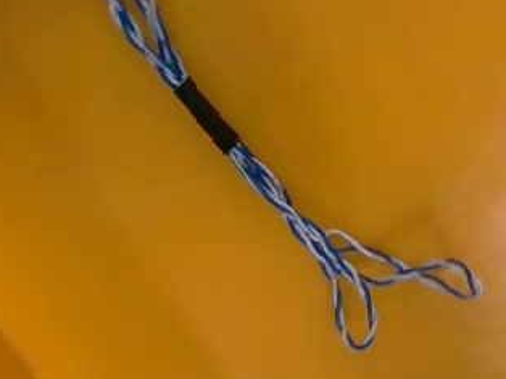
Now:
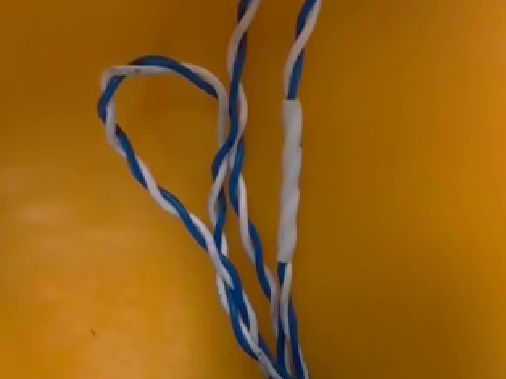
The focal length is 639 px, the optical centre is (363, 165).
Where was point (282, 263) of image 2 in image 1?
out of view
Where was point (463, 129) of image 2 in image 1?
out of view
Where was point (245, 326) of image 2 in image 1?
[134, 34]
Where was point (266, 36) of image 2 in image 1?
out of view
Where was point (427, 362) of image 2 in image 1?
[256, 42]
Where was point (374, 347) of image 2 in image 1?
[219, 37]
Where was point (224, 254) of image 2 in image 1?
out of view
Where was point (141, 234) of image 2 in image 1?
out of view
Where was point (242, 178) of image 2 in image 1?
out of view
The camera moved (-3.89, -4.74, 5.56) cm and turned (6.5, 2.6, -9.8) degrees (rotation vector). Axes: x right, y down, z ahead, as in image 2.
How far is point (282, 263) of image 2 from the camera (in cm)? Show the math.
In image 1: out of view, so can't triangulate
Depth ≈ 9.3 cm
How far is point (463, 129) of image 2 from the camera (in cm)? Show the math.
In image 1: out of view, so can't triangulate
Depth ≈ 9.2 cm
